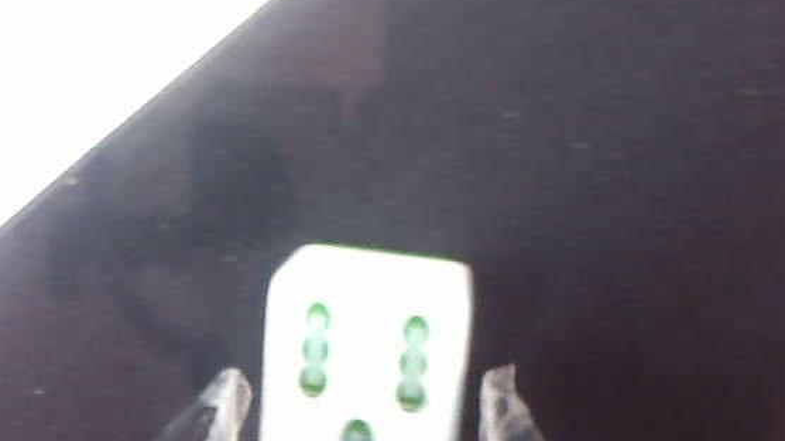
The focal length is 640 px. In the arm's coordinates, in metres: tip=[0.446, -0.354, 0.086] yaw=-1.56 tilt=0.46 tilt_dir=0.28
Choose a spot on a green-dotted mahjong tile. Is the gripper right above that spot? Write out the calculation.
Green-dotted mahjong tile: pixel (367, 352)
Going straight down, the gripper lands at: (373, 371)
Offset right in the picture ≈ -0.001 m
Offset up in the picture ≈ 0.003 m
Picture right, in the arm's axes = (cos(yaw), sin(yaw)) = (cos(-1.56), sin(-1.56)) = (0.011, -1.000)
Picture up, in the arm's axes = (-sin(yaw), cos(yaw)) = (1.000, 0.011)
Move = offset right × picture right + offset up × picture up = -0.001 × (0.011, -1.000) + 0.003 × (1.000, 0.011) = (0.003, 0.001) m
New position = tip + move = (0.446, -0.354) + (0.003, 0.001) = (0.449, -0.353) m
Length of the move = √(0.003² + 0.001²) = 0.003 m
Lined up (within 0.02 m)? 0.003 < 0.02, so yes
